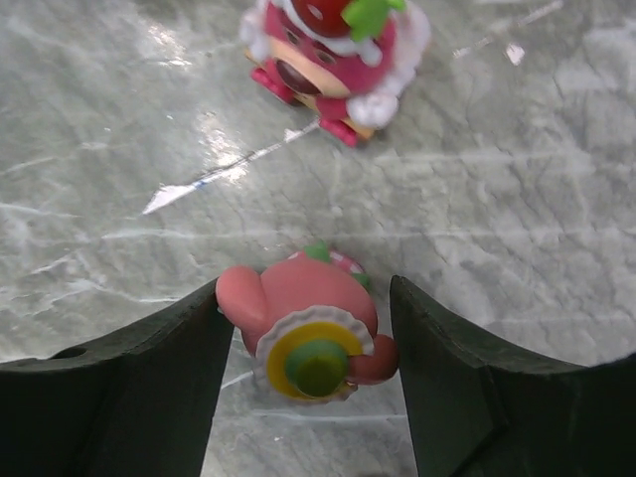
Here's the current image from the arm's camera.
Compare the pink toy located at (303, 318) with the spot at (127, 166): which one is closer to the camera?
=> pink toy located at (303, 318)
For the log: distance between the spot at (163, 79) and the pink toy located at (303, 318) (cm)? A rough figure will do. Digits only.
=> 11
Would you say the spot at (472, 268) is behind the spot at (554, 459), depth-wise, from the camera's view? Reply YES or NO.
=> YES
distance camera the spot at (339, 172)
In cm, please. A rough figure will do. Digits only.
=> 15
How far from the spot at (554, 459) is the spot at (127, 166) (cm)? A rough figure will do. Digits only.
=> 16
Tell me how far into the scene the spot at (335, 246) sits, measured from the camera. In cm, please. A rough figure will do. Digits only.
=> 15
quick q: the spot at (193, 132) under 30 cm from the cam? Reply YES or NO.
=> YES
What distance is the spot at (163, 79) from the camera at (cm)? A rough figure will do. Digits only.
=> 15
